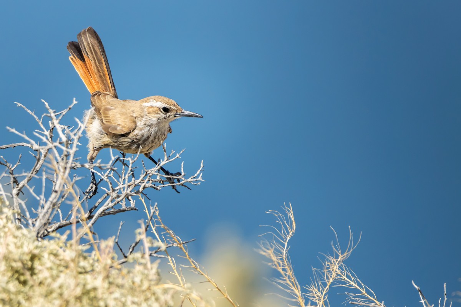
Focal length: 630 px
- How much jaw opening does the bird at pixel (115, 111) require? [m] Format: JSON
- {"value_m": 0.064}
